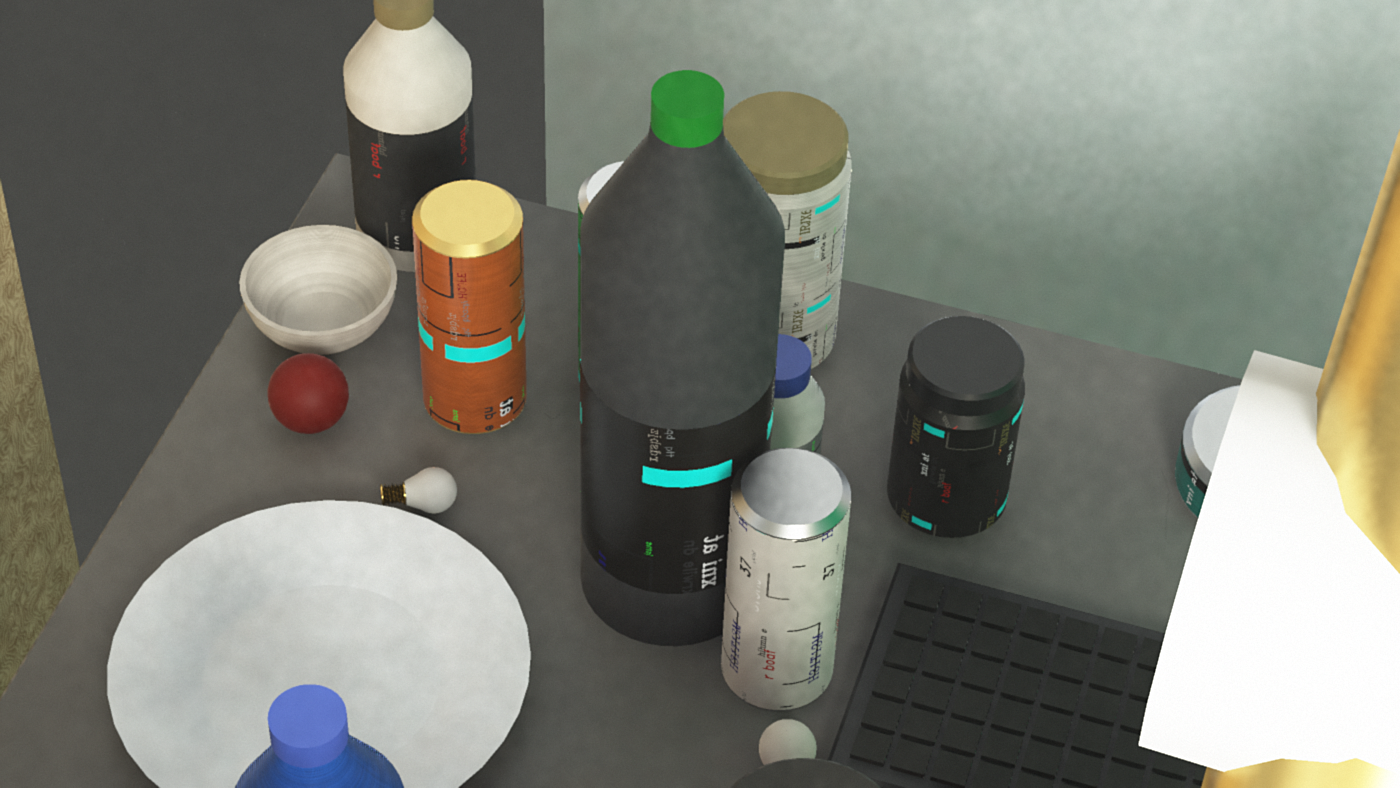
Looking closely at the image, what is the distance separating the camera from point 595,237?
120.9 centimetres

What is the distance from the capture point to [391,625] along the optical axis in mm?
1364

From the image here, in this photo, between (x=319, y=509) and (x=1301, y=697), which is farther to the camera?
(x=319, y=509)

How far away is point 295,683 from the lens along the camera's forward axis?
1339mm

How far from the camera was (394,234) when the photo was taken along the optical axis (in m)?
1.51

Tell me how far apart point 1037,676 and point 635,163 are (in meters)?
0.33

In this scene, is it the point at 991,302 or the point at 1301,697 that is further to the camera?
the point at 991,302

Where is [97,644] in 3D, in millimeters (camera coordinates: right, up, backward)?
(-286, -119, -1356)

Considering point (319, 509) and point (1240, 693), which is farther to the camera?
point (319, 509)

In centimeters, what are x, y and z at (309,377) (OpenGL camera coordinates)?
(-19.5, 0.8, -142.3)

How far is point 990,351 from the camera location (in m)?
1.36

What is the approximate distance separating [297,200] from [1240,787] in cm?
221.9

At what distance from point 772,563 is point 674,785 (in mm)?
125

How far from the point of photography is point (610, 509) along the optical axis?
1.31 meters

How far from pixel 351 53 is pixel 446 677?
337mm

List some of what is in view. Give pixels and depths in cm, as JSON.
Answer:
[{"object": "bottle", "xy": [406, 120], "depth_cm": 145.2}, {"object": "can", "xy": [784, 577], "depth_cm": 126.4}]

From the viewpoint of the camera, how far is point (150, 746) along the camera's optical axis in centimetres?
129.9

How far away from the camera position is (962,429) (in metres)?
1.35
